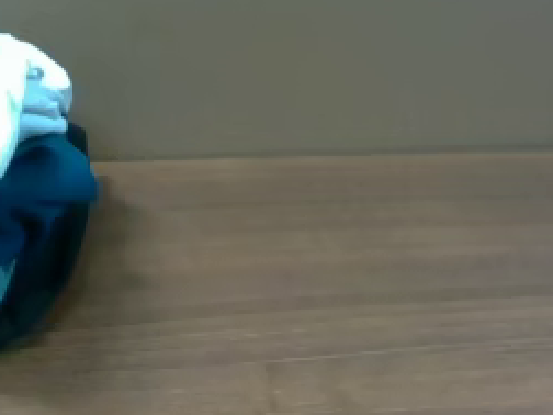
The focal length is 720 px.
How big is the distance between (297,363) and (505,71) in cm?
38.6

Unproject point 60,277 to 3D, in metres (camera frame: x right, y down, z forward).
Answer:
(-0.127, 0.041, 0.403)

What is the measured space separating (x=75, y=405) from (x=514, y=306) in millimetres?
276

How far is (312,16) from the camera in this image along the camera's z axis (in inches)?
23.58

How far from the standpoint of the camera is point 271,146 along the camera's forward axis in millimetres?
651

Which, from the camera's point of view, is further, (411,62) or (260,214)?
(411,62)

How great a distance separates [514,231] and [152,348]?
0.972 ft

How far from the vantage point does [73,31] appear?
55.8 cm

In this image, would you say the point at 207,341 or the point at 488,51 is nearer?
the point at 207,341

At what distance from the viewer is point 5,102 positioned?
0.348m

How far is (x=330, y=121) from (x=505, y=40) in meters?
0.161

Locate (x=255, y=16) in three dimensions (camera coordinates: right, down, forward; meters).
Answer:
(-0.019, -0.155, 0.588)

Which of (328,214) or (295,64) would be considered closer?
(328,214)

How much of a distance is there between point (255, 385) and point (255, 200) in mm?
215

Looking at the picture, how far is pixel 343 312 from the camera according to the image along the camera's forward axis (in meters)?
0.442

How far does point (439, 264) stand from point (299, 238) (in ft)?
0.316

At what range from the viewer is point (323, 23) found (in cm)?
60.5

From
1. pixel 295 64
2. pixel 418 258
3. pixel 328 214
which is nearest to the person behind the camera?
pixel 418 258

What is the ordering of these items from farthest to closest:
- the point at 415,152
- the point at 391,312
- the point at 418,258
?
1. the point at 415,152
2. the point at 418,258
3. the point at 391,312

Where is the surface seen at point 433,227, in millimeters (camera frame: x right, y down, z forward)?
(113, 15, 552)

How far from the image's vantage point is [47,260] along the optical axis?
403 millimetres

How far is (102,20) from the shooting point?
1.837 ft

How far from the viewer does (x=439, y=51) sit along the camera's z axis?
64.2cm
